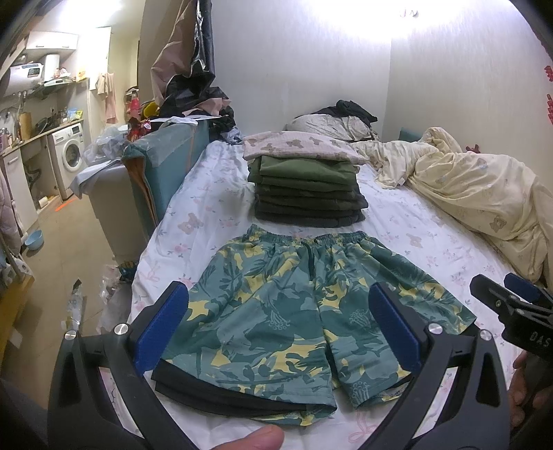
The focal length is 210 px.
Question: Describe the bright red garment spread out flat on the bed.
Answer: The garment spread out on the bed isn't red; it is dark green with a lighter pattern.

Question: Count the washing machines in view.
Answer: Just one.

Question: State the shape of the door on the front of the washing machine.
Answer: The washing machine's door is round.

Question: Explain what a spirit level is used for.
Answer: A spirit level is used to check whether a surface is perfectly horizontal or vertical.

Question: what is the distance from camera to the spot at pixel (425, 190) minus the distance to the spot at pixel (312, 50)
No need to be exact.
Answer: -52cm

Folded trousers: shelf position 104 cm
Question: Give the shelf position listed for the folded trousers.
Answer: The folded trousers are listed at shelf position 104 cm.

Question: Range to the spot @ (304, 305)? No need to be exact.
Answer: 35cm

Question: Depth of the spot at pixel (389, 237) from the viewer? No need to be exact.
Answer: 52cm

